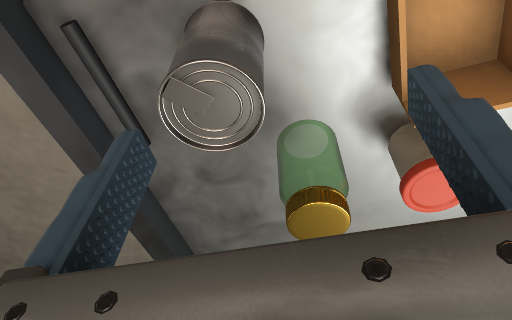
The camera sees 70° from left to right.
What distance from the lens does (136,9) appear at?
0.813 ft

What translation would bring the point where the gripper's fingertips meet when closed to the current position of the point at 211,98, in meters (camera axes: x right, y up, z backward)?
(-0.029, 0.015, -0.038)

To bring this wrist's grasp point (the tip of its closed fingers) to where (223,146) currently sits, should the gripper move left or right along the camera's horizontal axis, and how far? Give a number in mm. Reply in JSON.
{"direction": "left", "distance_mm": 25}

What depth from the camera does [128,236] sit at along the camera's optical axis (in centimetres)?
170.5

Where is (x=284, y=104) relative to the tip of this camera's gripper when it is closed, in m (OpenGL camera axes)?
(0.018, 0.028, -0.142)

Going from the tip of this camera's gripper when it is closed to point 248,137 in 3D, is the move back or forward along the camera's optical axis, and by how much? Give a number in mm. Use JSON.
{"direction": "forward", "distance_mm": 54}

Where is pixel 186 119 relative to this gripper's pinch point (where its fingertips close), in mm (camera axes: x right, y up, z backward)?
(-44, 6, -49)

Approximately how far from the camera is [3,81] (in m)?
1.182

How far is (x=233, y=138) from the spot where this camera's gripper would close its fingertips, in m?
0.060

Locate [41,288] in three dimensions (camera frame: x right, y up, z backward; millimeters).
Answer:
(-46, -27, -77)

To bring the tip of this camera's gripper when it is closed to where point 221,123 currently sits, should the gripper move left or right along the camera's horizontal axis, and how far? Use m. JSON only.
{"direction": "left", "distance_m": 0.025}

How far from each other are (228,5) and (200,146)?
0.322 ft

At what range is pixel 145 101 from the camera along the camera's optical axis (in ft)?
0.969

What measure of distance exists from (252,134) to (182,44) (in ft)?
0.215

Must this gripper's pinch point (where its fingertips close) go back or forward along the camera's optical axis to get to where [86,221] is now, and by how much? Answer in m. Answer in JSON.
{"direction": "back", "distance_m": 0.039}

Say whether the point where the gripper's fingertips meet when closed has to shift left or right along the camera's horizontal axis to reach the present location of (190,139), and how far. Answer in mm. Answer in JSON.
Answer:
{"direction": "left", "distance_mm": 43}

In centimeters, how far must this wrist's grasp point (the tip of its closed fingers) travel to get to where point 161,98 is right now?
7.0

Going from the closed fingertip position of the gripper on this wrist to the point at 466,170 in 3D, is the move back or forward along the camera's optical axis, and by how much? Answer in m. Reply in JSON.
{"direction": "back", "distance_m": 0.059}

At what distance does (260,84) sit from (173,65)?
0.152ft

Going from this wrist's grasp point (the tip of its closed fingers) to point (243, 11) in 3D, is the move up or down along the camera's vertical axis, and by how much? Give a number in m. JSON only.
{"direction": "up", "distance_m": 0.081}
